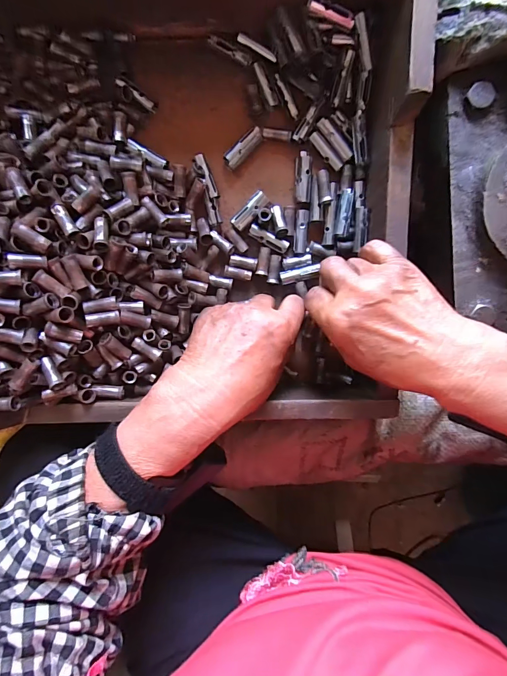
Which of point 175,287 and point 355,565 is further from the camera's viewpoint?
point 355,565

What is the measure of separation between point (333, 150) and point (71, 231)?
0.222m

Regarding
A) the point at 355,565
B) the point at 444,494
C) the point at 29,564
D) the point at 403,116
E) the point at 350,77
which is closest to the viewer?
the point at 29,564

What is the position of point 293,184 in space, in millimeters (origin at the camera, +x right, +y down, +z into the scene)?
(34, -134, 324)

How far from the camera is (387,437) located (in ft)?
1.073

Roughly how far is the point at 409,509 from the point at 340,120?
745 millimetres

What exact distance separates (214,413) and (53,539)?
13.4 centimetres

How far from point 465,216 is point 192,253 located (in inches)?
8.81

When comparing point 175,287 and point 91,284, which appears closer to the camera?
point 91,284

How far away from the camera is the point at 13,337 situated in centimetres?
25.0

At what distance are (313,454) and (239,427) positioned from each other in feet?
0.247

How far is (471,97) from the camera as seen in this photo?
11.17 inches

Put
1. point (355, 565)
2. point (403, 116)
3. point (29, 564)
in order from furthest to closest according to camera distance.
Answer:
point (355, 565)
point (403, 116)
point (29, 564)

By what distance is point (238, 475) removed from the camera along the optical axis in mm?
349

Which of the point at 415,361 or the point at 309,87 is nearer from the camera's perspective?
the point at 415,361

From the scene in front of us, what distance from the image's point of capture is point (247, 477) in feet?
1.156

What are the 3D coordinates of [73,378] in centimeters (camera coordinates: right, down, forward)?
(-14.0, 3.2, 27.4)

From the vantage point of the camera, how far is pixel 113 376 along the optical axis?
0.977 feet

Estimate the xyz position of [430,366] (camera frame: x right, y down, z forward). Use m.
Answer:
(0.113, 0.019, 0.236)

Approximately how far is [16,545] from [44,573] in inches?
1.12

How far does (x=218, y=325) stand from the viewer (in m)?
0.269

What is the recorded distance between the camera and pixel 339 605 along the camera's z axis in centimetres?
28.5

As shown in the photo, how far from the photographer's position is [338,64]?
29.7cm
